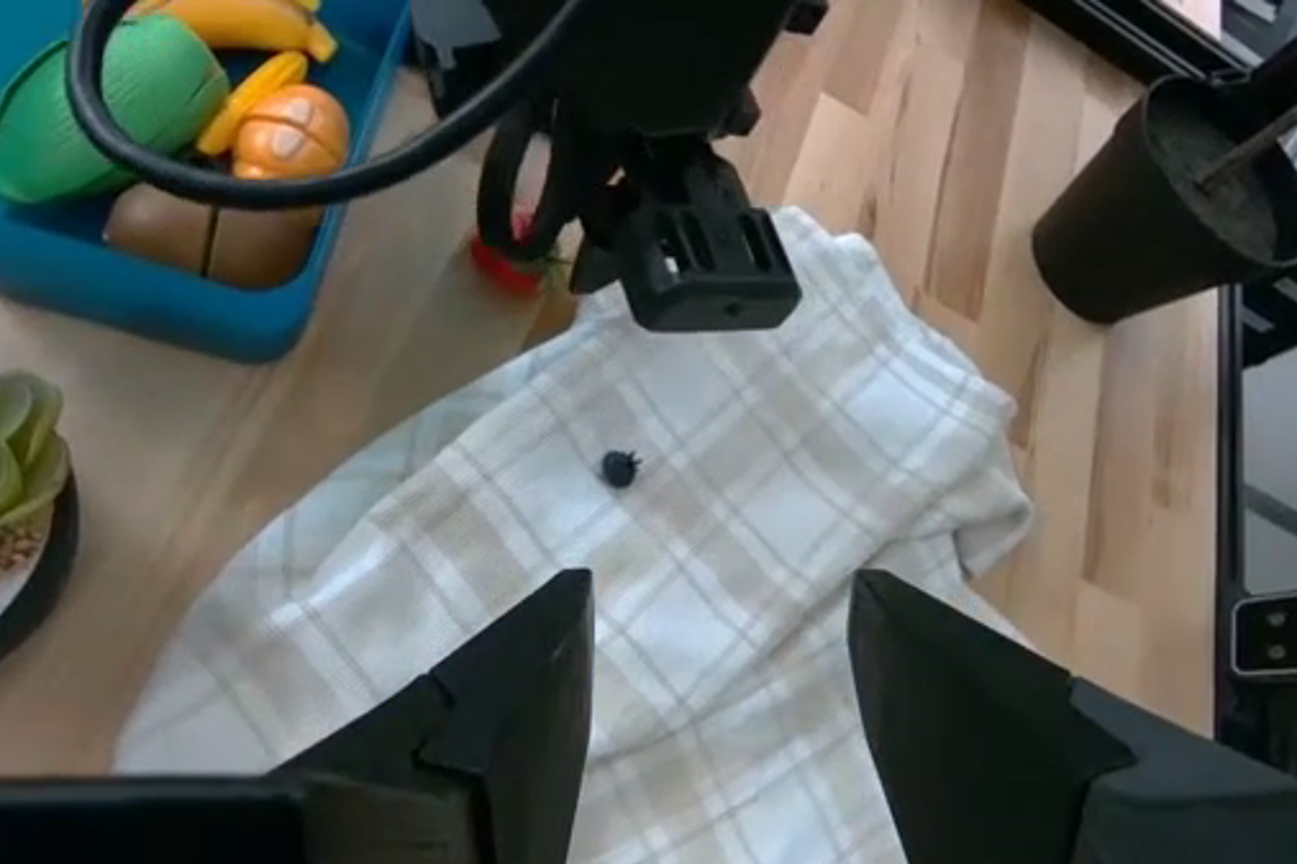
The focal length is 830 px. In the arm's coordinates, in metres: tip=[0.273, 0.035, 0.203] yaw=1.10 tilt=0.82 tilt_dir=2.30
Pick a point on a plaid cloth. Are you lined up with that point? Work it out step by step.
Plaid cloth: at (813, 432)
Going straight down, the gripper lands at: (477, 744)
Gap right in the image ~ 0.139 m
Gap up in the image ~ 0.139 m
Image right, in the arm's axes = (cos(yaw), sin(yaw)) = (cos(1.10), sin(1.10)) = (0.454, 0.891)
Image up, in the arm's axes = (-sin(yaw), cos(yaw)) = (-0.891, 0.454)
Move = gap right * image right + gap up * image up = 0.139 * (0.454, 0.891) + 0.139 * (-0.891, 0.454) = (-0.061, 0.187) m
New position = tip + move = (0.273, 0.035) + (-0.061, 0.187) = (0.212, 0.222) m
Distance to move = sqrt((-0.061)**2 + 0.187**2) = 0.197 m
Lined up (within 0.02 m)? 0.197 >= 0.02, so no
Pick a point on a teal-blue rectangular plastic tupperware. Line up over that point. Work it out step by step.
Teal-blue rectangular plastic tupperware: at (26, 247)
Going straight down, the gripper lands at: (477, 744)
Gap right in the image ~ -0.154 m
Gap up in the image ~ 0.131 m
Image right, in the arm's axes = (cos(yaw), sin(yaw)) = (cos(1.10), sin(1.10)) = (0.454, 0.891)
Image up, in the arm's axes = (-sin(yaw), cos(yaw)) = (-0.891, 0.454)
Move = gap right * image right + gap up * image up = -0.154 * (0.454, 0.891) + 0.131 * (-0.891, 0.454) = (-0.187, -0.078) m
New position = tip + move = (0.273, 0.035) + (-0.187, -0.078) = (0.086, -0.043) m
Distance to move = sqrt((-0.187)**2 + (-0.078)**2) = 0.203 m
Lined up to begin with (within 0.02 m)? 0.203 >= 0.02, so no
